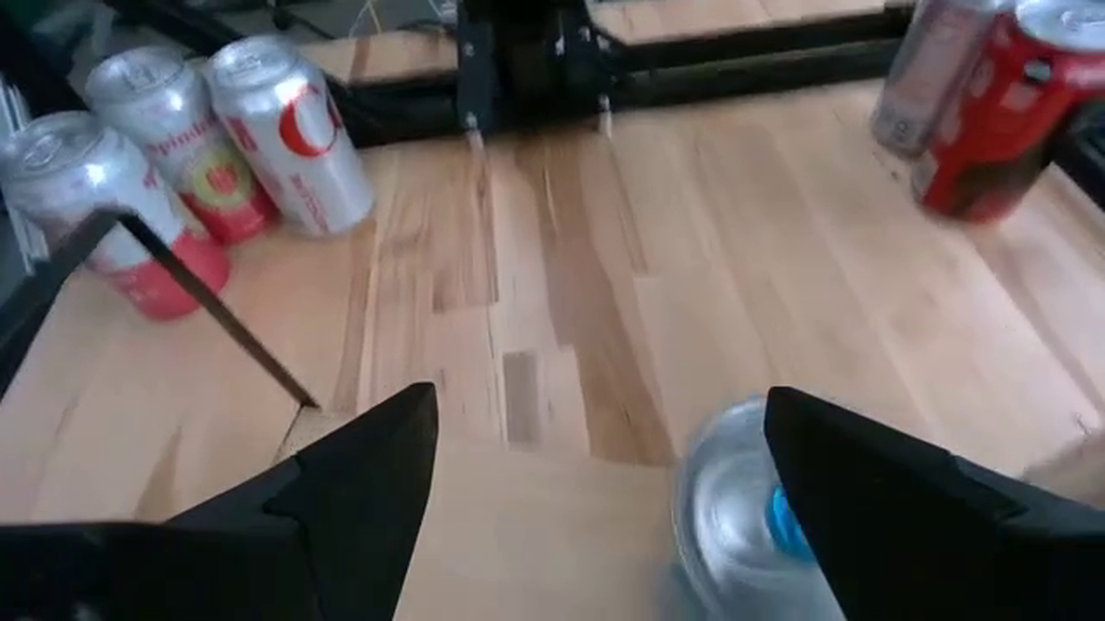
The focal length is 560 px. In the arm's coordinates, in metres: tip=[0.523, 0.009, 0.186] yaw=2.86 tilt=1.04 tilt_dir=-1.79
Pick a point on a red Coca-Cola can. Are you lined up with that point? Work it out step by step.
Red Coca-Cola can: pixel (1038, 75)
Going straight down, the gripper lands at: (622, 584)
Error right in the picture ≈ 0.233 m
Error up in the picture ≈ 0.228 m
Picture right, in the arm's axes = (cos(yaw), sin(yaw)) = (cos(2.86), sin(2.86)) = (-0.961, 0.278)
Picture up, in the arm's axes = (-sin(yaw), cos(yaw)) = (-0.278, -0.961)
Move = error right × picture right + error up × picture up = 0.233 × (-0.961, 0.278) + 0.228 × (-0.278, -0.961) = (-0.287, -0.154) m
New position = tip + move = (0.523, 0.009) + (-0.287, -0.154) = (0.236, -0.145) m
Distance to move = √((-0.287)² + (-0.154)²) = 0.326 m
Lined up (within 0.02 m)? 0.326 ≥ 0.02, so no
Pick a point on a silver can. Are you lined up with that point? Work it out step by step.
Silver can: pixel (929, 45)
Going straight down, the gripper lands at: (622, 584)
Error right in the picture ≈ 0.219 m
Error up in the picture ≈ 0.308 m
Picture right, in the arm's axes = (cos(yaw), sin(yaw)) = (cos(2.86), sin(2.86)) = (-0.961, 0.278)
Picture up, in the arm's axes = (-sin(yaw), cos(yaw)) = (-0.278, -0.961)
Move = error right × picture right + error up × picture up = 0.219 × (-0.961, 0.278) + 0.308 × (-0.278, -0.961) = (-0.296, -0.235) m
New position = tip + move = (0.523, 0.009) + (-0.296, -0.235) = (0.227, -0.226) m
Distance to move = √((-0.296)² + (-0.235)²) = 0.378 m
Lined up (within 0.02 m)? 0.378 ≥ 0.02, so no
